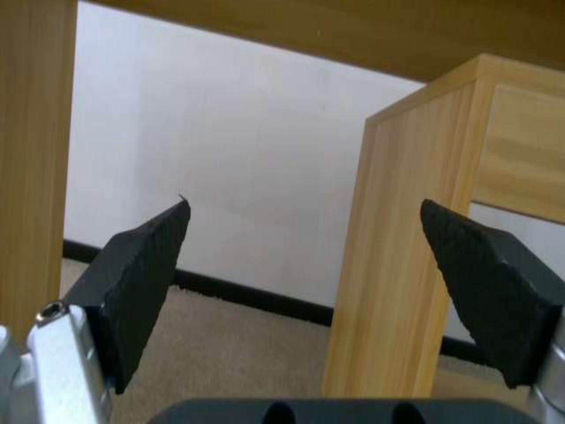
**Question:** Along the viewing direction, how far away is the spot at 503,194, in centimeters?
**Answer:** 21.2 cm

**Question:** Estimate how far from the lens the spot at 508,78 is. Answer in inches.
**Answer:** 8.1 in

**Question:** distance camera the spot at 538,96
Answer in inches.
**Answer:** 8.0 in

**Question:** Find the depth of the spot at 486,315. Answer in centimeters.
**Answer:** 8.9 cm

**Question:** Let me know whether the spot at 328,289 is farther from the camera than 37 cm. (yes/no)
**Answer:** yes

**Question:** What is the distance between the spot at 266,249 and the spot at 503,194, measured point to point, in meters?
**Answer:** 0.702 m

